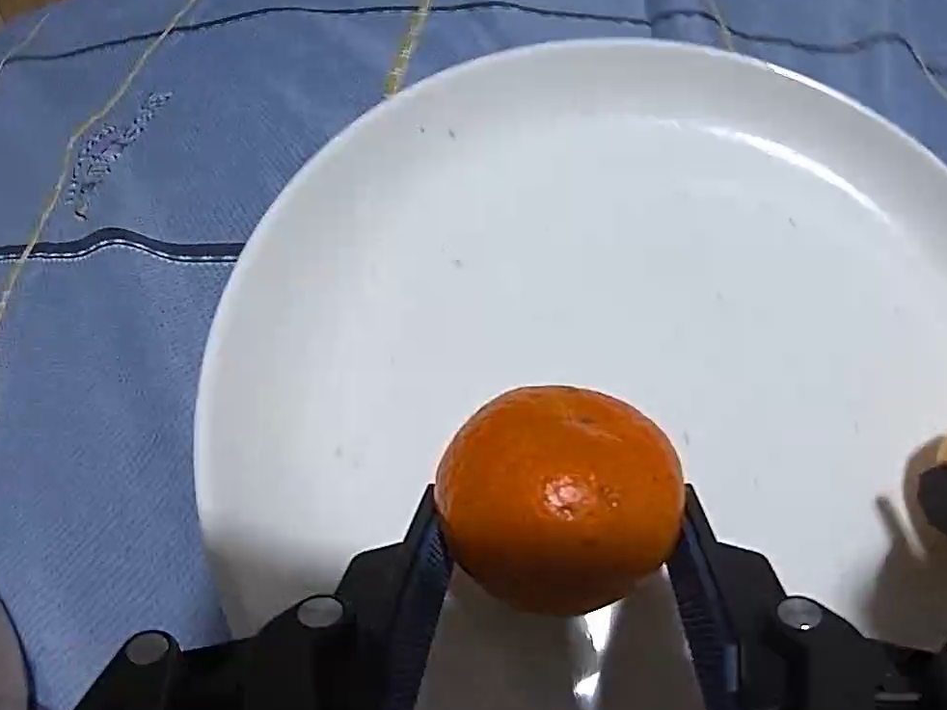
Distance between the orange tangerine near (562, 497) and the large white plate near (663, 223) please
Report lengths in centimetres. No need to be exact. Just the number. 12
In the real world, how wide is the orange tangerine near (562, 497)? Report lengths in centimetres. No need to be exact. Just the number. 4
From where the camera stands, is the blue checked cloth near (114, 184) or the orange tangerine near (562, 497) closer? orange tangerine
